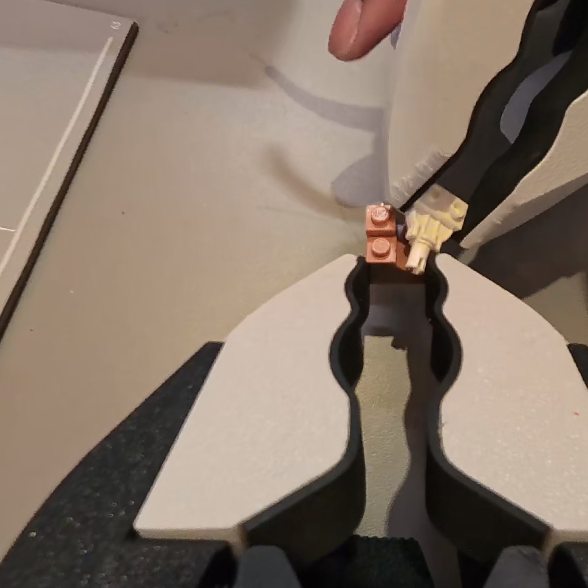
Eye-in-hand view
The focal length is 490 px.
Prompt: For the spot at (104,489) and the spot at (392,270), which is farther from the camera?
A: the spot at (104,489)
B: the spot at (392,270)
Response: B

Prompt: I want to know how far the spot at (186,32) is from the camera.
A: 9.5 centimetres
B: 20.8 centimetres
Response: B

Prompt: Give me the range from the camera to the spot at (378,516).
A: 20.9 centimetres
B: 31.4 centimetres
C: 13.9 centimetres
D: 47.2 centimetres
Response: C

Prompt: Looking at this photo, is the spot at (353,251) farther from the camera than the spot at (412,183)?
A: Yes
B: No
Response: A

Prompt: How long would a straight line from the spot at (353,251) to the spot at (378,516) be?
A: 16.2 centimetres
B: 8.6 centimetres
Response: B

Prompt: Judging from the image, how far is the spot at (412,183) from the spot at (59,329)?
A: 11.5 centimetres
B: 25.3 centimetres
Response: A

